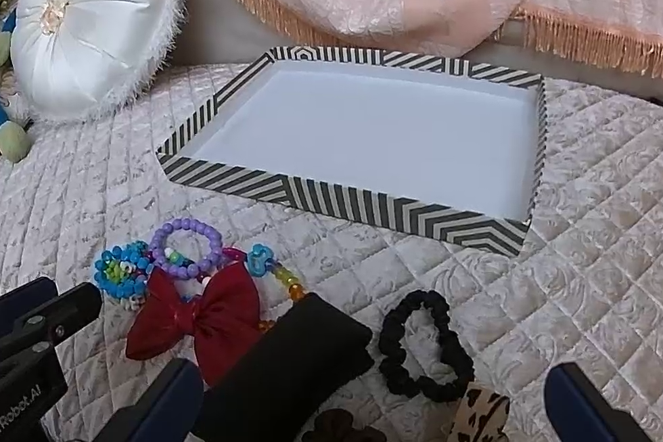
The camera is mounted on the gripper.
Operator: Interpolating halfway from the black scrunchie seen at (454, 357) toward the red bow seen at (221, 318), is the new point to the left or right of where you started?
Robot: left
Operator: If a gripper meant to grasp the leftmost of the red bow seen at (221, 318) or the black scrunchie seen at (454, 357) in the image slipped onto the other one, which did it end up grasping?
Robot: the black scrunchie
